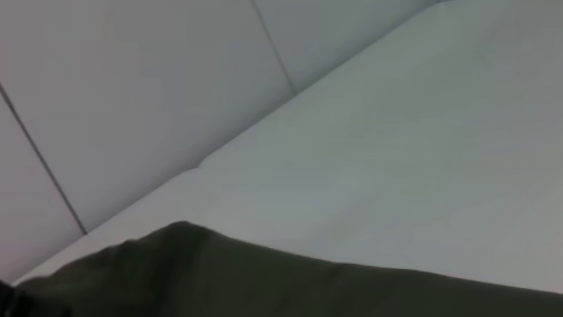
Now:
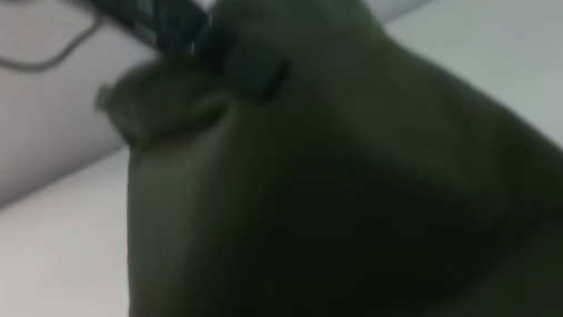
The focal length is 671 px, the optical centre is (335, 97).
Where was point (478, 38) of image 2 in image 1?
[284, 160]
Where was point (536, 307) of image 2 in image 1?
out of view
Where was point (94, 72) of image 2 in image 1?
out of view
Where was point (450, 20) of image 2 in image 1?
[263, 146]
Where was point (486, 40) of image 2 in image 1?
[291, 161]
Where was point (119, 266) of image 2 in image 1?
out of view
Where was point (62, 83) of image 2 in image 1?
out of view
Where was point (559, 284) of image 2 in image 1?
out of view
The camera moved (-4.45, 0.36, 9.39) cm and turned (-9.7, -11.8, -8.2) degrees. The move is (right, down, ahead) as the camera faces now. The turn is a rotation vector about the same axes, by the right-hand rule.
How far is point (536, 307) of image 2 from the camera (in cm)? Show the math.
Same point in image 1: out of view, so can't triangulate
Estimated depth ≈ 30.6 cm
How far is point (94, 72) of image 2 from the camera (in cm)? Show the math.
Same point in image 1: out of view, so can't triangulate
Estimated depth ≈ 75.1 cm
